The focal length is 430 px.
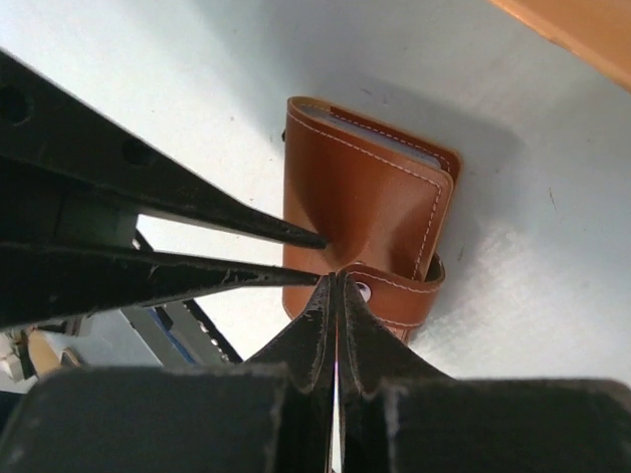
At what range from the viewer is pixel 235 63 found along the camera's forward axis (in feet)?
0.640

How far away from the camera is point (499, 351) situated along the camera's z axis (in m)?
0.170

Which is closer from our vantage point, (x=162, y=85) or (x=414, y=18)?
(x=414, y=18)

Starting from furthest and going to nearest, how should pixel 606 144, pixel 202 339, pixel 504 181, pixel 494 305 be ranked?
1. pixel 202 339
2. pixel 494 305
3. pixel 504 181
4. pixel 606 144

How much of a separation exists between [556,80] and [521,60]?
0.037ft

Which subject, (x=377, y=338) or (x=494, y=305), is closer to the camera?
(x=377, y=338)

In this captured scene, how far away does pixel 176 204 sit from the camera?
0.132 meters

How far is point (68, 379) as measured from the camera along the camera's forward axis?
0.034 metres

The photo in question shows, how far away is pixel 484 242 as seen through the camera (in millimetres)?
154

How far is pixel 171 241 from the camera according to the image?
0.314 metres

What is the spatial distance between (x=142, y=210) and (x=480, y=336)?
13.5 cm

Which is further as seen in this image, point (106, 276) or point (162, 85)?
point (162, 85)

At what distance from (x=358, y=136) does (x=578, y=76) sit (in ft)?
0.219

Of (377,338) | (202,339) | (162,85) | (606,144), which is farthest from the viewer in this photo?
(202,339)

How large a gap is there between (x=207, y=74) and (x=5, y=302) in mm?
146

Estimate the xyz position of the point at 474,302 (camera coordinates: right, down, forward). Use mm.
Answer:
(63, 26, 168)

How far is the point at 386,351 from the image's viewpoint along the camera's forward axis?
8.2 cm

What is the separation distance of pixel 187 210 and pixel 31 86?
5.0cm

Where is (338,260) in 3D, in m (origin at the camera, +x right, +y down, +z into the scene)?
(0.009, 0.010, 0.174)

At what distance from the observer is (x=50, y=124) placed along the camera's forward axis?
0.340 feet

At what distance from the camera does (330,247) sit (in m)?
0.174

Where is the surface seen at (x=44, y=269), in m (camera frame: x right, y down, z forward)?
(-0.064, 0.008, 0.106)

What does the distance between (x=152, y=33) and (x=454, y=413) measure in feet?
0.801
